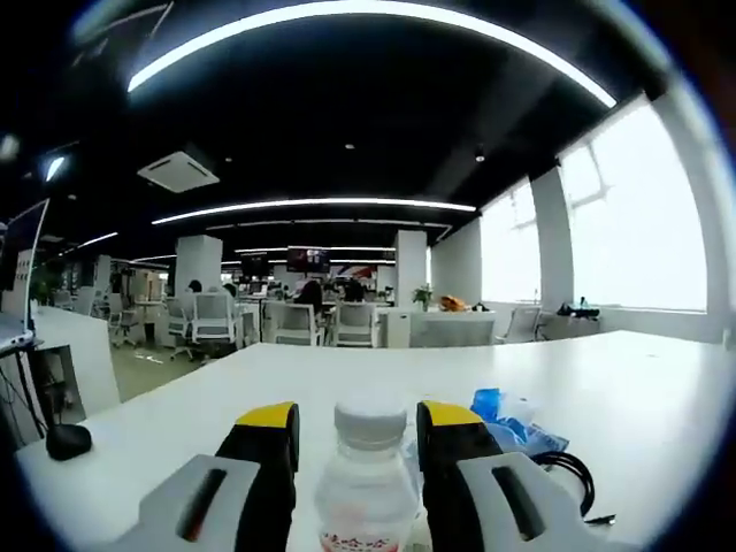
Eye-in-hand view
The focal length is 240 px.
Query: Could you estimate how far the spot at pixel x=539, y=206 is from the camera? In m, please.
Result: 2.72 meters
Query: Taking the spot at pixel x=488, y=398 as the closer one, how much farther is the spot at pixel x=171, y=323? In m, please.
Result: 2.67 meters
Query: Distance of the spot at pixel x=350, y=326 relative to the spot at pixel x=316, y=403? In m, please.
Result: 2.56 meters
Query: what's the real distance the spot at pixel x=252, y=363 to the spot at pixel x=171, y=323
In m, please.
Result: 3.62 meters
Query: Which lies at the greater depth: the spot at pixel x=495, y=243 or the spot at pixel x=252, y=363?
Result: the spot at pixel x=495, y=243
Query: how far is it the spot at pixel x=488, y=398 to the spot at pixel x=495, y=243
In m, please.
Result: 4.55 meters
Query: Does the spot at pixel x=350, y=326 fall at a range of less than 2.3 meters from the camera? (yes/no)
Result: no
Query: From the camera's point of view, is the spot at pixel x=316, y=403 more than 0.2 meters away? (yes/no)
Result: yes
